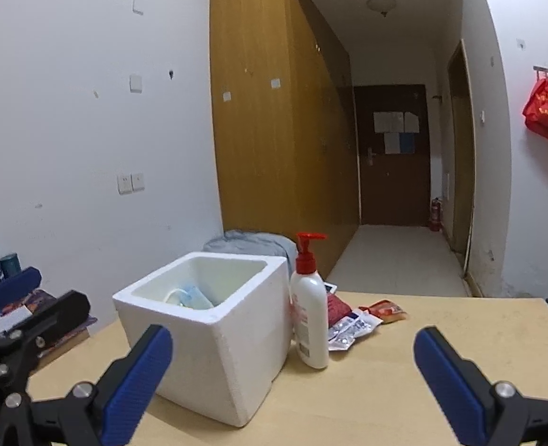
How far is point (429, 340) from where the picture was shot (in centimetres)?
8.7

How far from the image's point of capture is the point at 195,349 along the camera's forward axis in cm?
26.8

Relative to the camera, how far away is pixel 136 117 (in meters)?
1.33

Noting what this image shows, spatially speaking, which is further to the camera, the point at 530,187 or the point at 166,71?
the point at 166,71

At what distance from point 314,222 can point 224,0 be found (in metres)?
1.85

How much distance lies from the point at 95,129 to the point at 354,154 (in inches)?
130.84

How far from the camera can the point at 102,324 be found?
1.14 metres

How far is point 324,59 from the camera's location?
7.801 feet

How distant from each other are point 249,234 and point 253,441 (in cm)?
170.4

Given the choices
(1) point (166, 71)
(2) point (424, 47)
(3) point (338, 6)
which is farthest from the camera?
(2) point (424, 47)

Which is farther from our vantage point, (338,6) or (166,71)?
(338,6)

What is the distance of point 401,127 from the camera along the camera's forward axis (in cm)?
365.5

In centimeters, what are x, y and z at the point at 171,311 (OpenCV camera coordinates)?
(-10.5, 8.8, 27.5)

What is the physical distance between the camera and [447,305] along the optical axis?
0.49m

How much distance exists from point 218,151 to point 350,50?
2937 mm

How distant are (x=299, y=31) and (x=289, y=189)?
3.938ft

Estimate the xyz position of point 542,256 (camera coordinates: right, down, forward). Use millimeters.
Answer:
(1529, 158, 1121)

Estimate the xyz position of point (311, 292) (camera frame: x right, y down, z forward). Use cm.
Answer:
(4.7, 8.9, 36.2)

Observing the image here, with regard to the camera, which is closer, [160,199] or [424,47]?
[160,199]

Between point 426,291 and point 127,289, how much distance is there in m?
2.22

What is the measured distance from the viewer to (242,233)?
2.00 m

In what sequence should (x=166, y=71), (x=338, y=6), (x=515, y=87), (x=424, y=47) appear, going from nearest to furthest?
(x=515, y=87) < (x=166, y=71) < (x=338, y=6) < (x=424, y=47)

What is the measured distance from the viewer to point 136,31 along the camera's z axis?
1.21 meters
